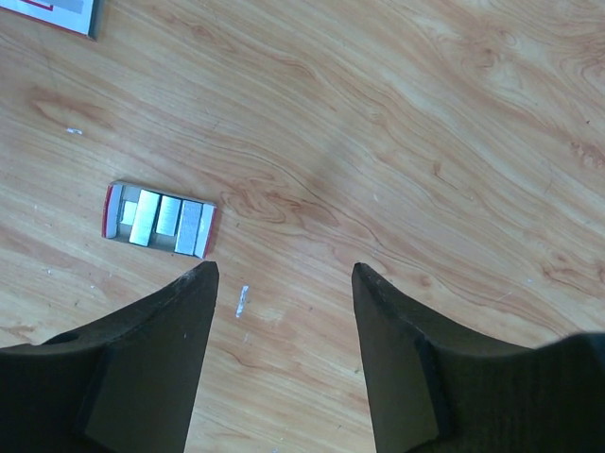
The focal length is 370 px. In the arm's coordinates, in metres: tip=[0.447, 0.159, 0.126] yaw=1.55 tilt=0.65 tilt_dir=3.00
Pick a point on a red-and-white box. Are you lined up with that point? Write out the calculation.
Red-and-white box: at (78, 16)
Spot straight below the gripper: (276, 218)
Error right in the picture ≈ -0.110 m
Error up in the picture ≈ 0.121 m
Picture right, in the arm's axes = (cos(yaw), sin(yaw)) = (cos(1.55), sin(1.55)) = (0.021, 1.000)
Picture up, in the arm's axes = (-sin(yaw), cos(yaw)) = (-1.000, 0.021)
Move = error right * picture right + error up * picture up = -0.110 * (0.021, 1.000) + 0.121 * (-1.000, 0.021) = (-0.123, -0.107) m
Target = tip + move = (0.447, 0.159) + (-0.123, -0.107) = (0.324, 0.052) m
Distance to move = sqrt((-0.123)^2 + (-0.107)^2) = 0.163 m
Lined up (within 0.02 m)? 0.163 >= 0.02, so no
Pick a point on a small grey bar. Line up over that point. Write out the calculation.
Small grey bar: at (192, 209)
Spot straight below the gripper: (276, 218)
Error right in the picture ≈ -0.055 m
Error up in the picture ≈ 0.009 m
Picture right, in the arm's axes = (cos(yaw), sin(yaw)) = (cos(1.55), sin(1.55)) = (0.021, 1.000)
Picture up, in the arm's axes = (-sin(yaw), cos(yaw)) = (-1.000, 0.021)
Move = error right * picture right + error up * picture up = -0.055 * (0.021, 1.000) + 0.009 * (-1.000, 0.021) = (-0.010, -0.055) m
Target = tip + move = (0.447, 0.159) + (-0.010, -0.055) = (0.437, 0.104) m
Distance to move = sqrt((-0.010)^2 + (-0.055)^2) = 0.056 m
Lined up to begin with (within 0.02 m)? 0.056 >= 0.02, so no
